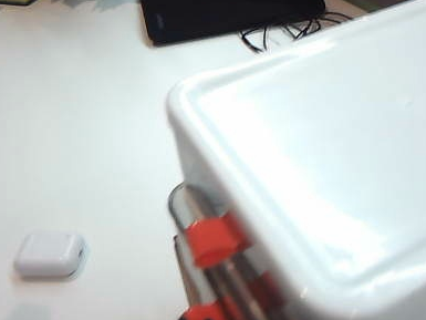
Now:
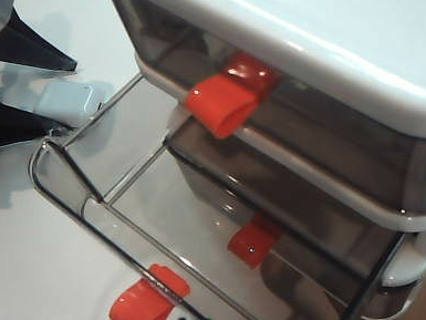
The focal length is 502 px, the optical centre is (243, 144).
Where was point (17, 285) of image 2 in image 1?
out of view
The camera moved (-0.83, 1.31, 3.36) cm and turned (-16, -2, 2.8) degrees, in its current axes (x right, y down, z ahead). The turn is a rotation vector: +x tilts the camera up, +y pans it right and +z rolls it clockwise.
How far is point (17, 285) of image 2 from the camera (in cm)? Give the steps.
In image 1: out of view, so can't triangulate
Depth ≈ 36.5 cm
